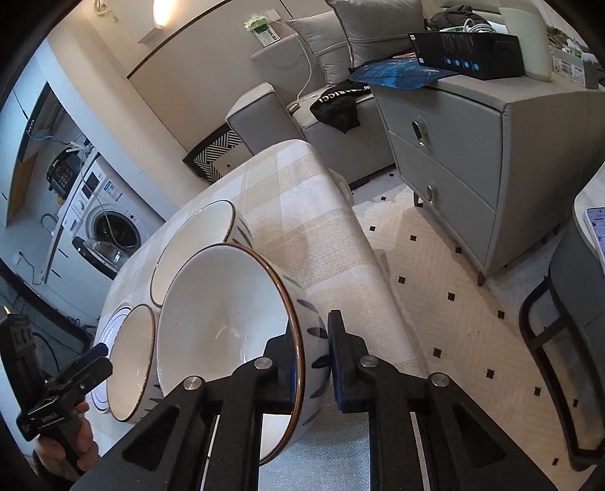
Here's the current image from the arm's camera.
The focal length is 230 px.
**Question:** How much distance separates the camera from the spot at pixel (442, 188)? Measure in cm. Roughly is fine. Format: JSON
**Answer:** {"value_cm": 44}

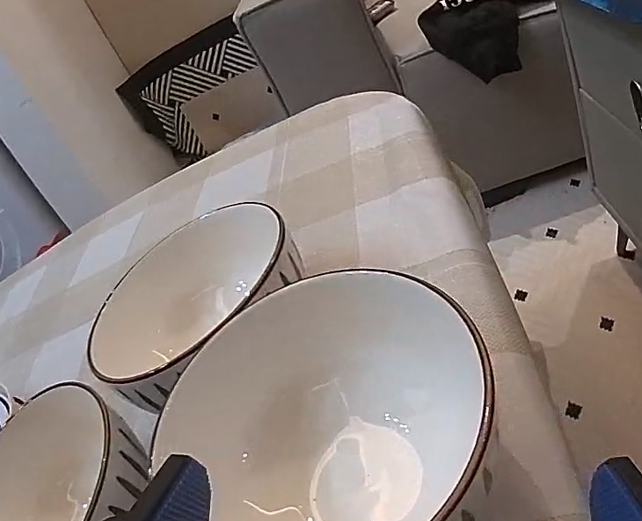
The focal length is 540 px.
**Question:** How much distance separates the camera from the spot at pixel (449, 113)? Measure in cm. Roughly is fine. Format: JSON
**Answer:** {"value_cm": 86}

